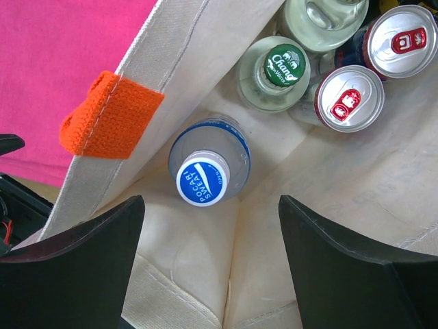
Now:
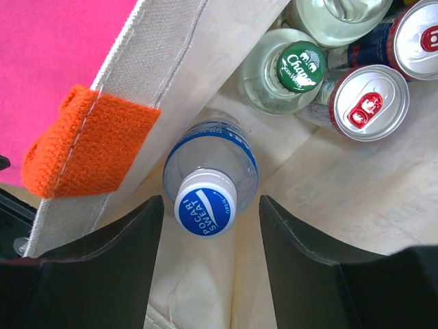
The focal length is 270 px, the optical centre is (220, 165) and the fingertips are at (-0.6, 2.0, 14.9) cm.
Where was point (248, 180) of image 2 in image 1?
[240, 163]
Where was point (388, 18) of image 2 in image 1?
[364, 27]
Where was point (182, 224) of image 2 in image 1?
[182, 192]
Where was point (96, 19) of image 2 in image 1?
[113, 33]
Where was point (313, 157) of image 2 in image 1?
[307, 155]
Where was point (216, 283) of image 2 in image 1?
[212, 252]
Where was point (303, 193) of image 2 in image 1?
[297, 185]
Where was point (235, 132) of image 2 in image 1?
[232, 125]
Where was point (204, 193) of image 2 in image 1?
[200, 166]
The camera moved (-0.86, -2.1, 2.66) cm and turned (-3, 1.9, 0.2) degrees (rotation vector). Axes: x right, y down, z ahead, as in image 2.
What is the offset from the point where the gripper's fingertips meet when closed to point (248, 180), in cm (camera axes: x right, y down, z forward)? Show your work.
Same point in image 1: (240, 163)
Lens distortion: small
With the camera's turn undone = (240, 163) rotated by (3, -1.9, -0.2) degrees = (231, 149)
Parallax in y = 149 − 180 = -31 px
Pixels from centre = 149 − 165 = -16 px
Depth = (focal length × move down − pixels from centre × move ahead) / parallax = (270 × (-2.1) − (-16) × 2.66) / (-31) = (-567 − (-42.56)) / (-31) = -524.44 / (-31) = 16.9 cm
Right of the camera = (x − centre x) × depth / focal length = (248 − 220) × 16.9 / 270 = 1.8 cm
Down from the camera = (y − centre y) × depth / focal length = (180 − 165) × 16.9 / 270 = 0.9 cm
From the fingertips = (right, down, depth) − fingertips = (1.8, 0.9, 16.9) − (-0.6, 2.0, 14.9) = (2.4, -1.1, 2.0) cm
Between the fingers? no
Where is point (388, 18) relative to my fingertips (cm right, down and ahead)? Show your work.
Same point in image 1: (364, 27)
Lens distortion: small
With the camera's turn undone = (364, 27) rotated by (3, -1.9, -0.2) degrees = (356, 11)
Parallax in x = 356 − 388 = -32 px
Pixels from centre = 356 − 220 = 136 px
Depth = (focal length × move right − pixels from centre × move ahead) / parallax = (270 × (-0.86) − 136 × 2.66) / (-32) = (-232.2 − 361.76) / (-32) = -593.96 / (-32) = 18.6 cm
Right of the camera ≈ 11.7 cm
Down from the camera ≈ -10.3 cm
From the fingertips = (right, down, depth) − fingertips = (11.7, -10.3, 18.6) − (-0.6, 2.0, 14.9) = (12.3, -12.3, 3.7) cm
Between the fingers? no
